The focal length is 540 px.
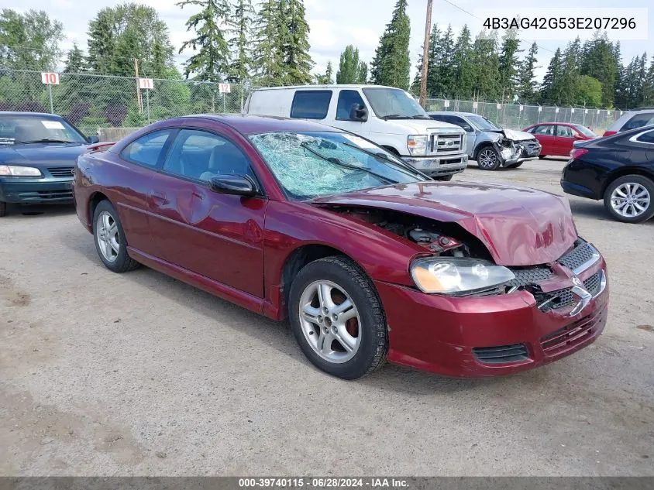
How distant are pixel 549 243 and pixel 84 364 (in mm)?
2918

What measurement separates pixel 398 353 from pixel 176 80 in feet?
60.9

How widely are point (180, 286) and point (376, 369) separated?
7.83 ft

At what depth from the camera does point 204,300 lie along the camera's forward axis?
178 inches

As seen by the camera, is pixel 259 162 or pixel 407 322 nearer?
pixel 407 322

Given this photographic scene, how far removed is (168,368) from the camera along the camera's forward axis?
336 centimetres

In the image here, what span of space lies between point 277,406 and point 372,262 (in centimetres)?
94

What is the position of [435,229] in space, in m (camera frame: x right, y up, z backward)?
(0.63, 0.09, -3.12)

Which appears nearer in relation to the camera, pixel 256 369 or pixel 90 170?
pixel 256 369

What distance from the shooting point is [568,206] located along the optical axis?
3641mm

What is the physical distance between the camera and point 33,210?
841 cm

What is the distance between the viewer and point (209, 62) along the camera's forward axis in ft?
125

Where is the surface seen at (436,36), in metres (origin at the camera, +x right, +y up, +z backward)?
(16.16, 30.73, -79.55)

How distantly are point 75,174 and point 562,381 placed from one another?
16.3 feet

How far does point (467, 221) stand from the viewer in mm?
2871

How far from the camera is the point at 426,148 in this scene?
410 inches

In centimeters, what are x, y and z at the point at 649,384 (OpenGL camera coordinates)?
(193, -83, -323)

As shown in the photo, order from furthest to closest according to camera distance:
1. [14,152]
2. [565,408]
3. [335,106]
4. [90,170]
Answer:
[335,106]
[14,152]
[90,170]
[565,408]

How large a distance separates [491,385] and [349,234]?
1246mm

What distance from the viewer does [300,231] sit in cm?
329

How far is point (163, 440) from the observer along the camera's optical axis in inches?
103

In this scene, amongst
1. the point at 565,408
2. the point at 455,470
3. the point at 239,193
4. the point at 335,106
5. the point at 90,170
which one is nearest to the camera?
the point at 455,470

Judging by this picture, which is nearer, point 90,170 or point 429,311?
point 429,311
